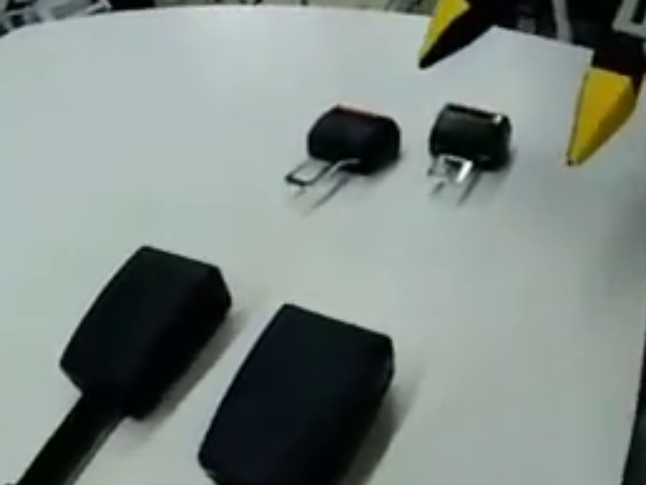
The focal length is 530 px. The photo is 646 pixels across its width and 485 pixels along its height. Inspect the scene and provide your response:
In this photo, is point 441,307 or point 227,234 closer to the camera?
point 441,307

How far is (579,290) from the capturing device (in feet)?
0.825

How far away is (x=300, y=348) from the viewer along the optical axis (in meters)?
0.193

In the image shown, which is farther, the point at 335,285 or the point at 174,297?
the point at 335,285

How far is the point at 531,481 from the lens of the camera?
0.176 meters

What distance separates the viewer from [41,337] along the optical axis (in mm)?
240

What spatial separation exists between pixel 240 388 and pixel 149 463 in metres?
0.051

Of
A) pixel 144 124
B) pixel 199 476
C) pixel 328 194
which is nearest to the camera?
pixel 199 476

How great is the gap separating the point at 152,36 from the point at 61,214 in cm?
39.8

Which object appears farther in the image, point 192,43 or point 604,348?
point 192,43

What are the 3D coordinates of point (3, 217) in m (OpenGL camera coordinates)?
(-0.223, 0.024, -0.328)

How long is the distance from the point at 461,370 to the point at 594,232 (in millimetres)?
138

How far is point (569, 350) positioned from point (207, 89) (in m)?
0.368

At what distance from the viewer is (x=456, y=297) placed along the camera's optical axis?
0.250m

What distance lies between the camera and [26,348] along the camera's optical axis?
234 millimetres

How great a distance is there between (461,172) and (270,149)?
0.129 metres

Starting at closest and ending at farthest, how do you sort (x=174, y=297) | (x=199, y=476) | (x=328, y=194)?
(x=199, y=476), (x=174, y=297), (x=328, y=194)

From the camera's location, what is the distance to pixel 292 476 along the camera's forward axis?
0.528ft

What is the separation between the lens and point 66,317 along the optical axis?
250 mm

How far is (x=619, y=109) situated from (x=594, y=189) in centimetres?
12.1

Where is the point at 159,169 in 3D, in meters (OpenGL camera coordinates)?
(-0.111, 0.052, -0.353)

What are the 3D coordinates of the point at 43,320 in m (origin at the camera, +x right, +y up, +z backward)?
(-0.145, -0.038, -0.249)

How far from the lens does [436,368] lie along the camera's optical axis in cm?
21.9
